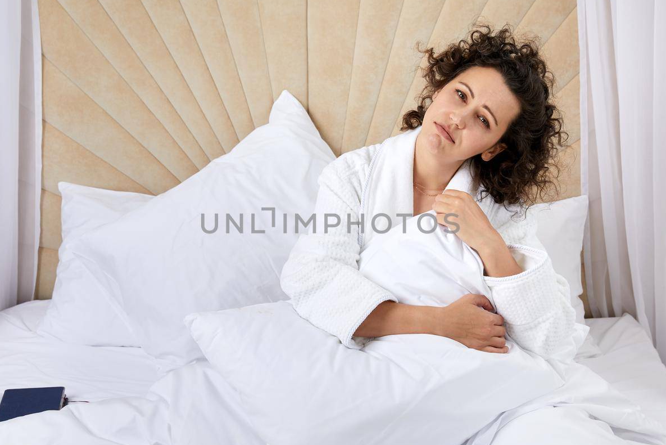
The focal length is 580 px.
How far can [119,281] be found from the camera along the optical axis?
4.61 feet

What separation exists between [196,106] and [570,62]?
104 centimetres

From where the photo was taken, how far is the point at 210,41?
1.65 m

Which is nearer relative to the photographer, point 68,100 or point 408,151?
point 408,151

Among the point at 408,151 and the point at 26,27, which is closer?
the point at 408,151

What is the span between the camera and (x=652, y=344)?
4.83 feet

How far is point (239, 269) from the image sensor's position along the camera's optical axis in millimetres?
1406

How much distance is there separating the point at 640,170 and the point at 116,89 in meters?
1.41

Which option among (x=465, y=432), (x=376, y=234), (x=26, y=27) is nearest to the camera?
(x=465, y=432)

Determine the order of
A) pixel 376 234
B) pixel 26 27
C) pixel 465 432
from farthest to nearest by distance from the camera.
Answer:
pixel 26 27 > pixel 376 234 > pixel 465 432

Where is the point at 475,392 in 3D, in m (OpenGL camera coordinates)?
(0.24, -0.28, -0.96)

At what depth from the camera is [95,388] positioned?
50.0 inches

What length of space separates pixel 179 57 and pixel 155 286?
2.24 ft

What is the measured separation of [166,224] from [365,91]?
2.20 ft

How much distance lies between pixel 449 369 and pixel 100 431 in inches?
24.3

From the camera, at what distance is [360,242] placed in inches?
49.8

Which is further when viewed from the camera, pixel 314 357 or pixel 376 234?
pixel 376 234

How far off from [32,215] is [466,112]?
128 cm

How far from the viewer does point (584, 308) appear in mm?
1678

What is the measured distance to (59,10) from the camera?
1604 mm

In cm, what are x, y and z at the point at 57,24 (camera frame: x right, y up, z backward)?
(-77, 55, -161)

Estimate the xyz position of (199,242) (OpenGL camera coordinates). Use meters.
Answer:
(-0.33, -0.05, -1.41)

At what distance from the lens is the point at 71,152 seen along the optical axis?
5.51 ft
